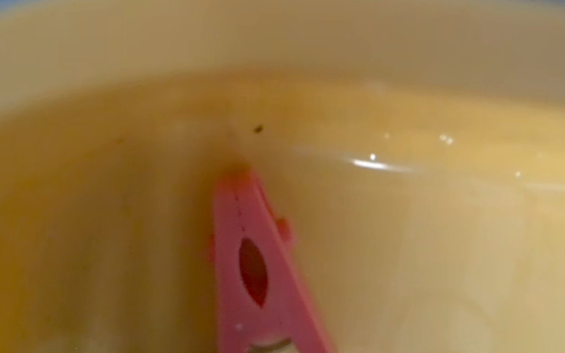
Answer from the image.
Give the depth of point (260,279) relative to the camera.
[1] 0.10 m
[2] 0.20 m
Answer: 1
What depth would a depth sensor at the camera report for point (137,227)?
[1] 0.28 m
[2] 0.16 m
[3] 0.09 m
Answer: 3
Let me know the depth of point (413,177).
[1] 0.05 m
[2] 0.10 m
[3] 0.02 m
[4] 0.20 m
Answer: 2
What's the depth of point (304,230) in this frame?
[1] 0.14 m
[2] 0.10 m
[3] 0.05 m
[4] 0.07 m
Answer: 2
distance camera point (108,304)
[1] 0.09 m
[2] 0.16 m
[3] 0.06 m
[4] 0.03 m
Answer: 1
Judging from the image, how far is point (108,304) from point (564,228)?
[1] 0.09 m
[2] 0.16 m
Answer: 1
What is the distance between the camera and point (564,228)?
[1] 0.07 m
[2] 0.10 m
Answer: 2
